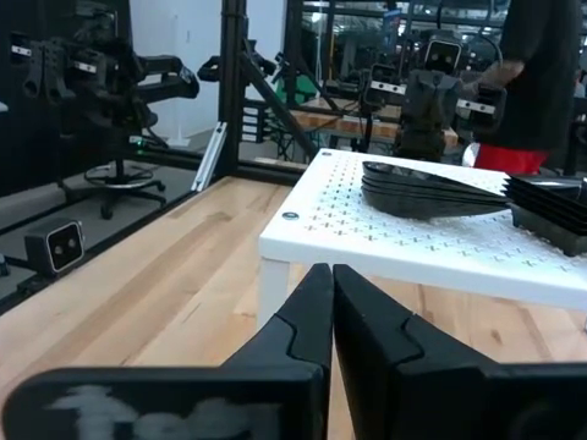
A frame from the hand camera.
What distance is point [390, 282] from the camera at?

approx. 47.1 centimeters

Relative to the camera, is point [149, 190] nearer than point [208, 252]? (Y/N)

N

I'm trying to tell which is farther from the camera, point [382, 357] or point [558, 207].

point [558, 207]

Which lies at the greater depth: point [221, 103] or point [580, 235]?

point [221, 103]

